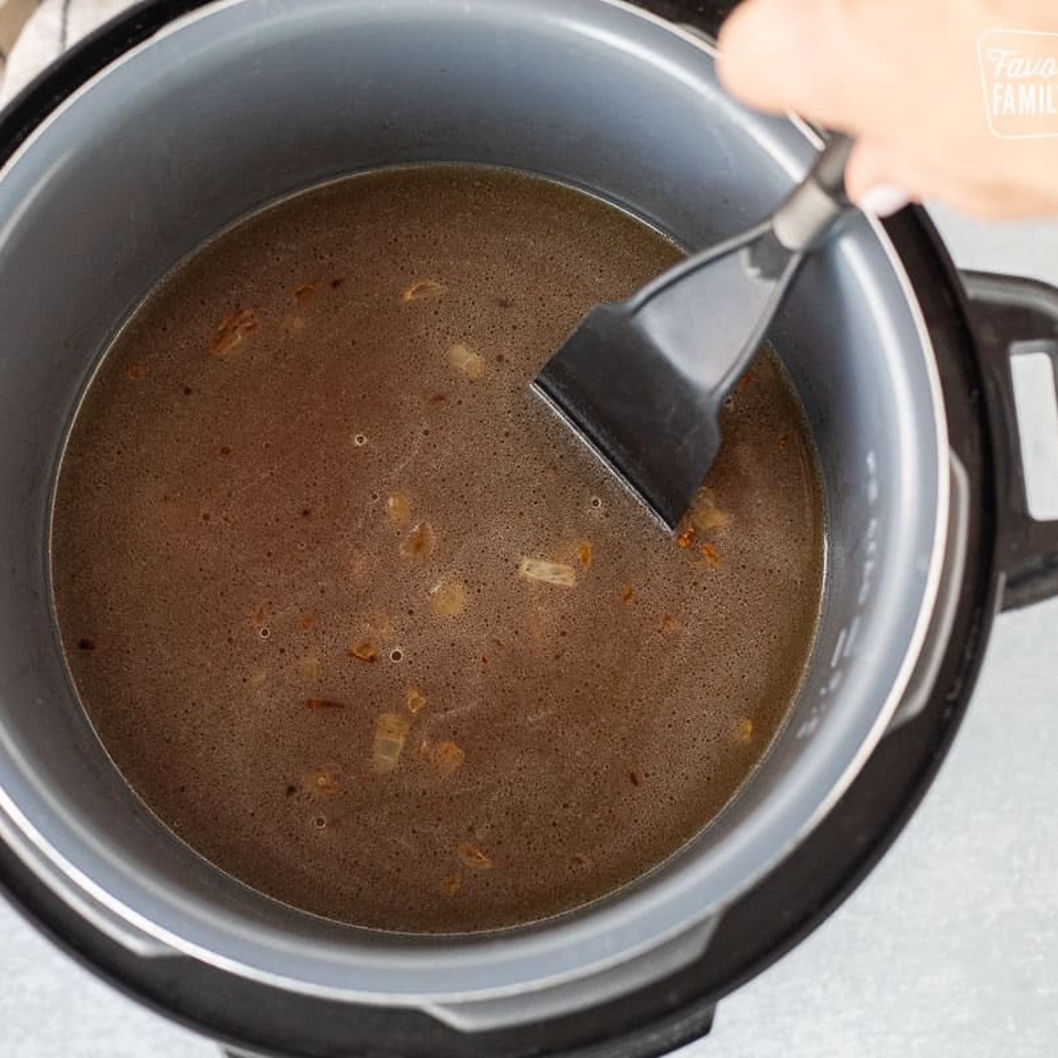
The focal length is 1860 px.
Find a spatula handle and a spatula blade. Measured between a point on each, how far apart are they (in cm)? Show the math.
Spatula handle: pixel (815, 200), depth ≈ 44.1 cm
Spatula blade: pixel (634, 410), depth ≈ 50.6 cm
Difference in the image plane ≈ 5.8 cm
Depth difference = 50.6 - 44.1 = 6.5 cm
Total distance = sqrt(difference in the image plane^2 + depth difference^2) = sqrt(5.8^2 + 6.5^2) = 8.7 cm
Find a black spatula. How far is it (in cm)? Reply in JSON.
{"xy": [688, 347], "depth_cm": 49.0}
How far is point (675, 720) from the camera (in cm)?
51.0
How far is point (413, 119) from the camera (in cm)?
52.6
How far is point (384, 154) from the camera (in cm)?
54.4
